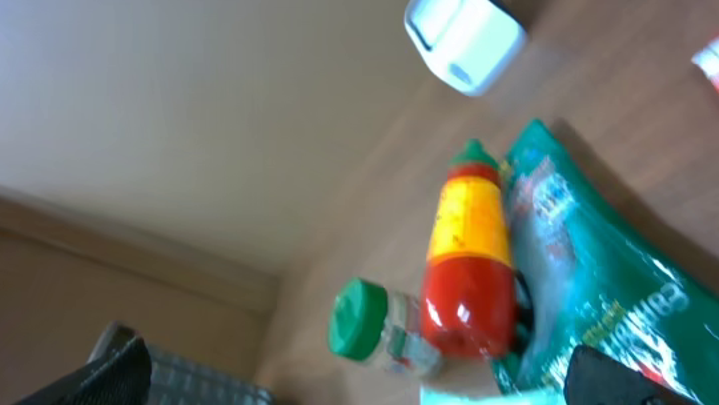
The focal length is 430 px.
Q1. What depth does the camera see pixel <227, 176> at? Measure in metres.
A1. 0.865 metres.

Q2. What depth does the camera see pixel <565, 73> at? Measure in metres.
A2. 0.349 metres.

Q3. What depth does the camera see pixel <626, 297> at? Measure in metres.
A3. 0.202 metres.

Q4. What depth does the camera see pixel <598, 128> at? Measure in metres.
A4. 0.291 metres.

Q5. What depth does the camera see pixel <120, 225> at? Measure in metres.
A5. 1.041 metres.

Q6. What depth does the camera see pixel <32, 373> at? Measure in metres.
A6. 0.855 metres.

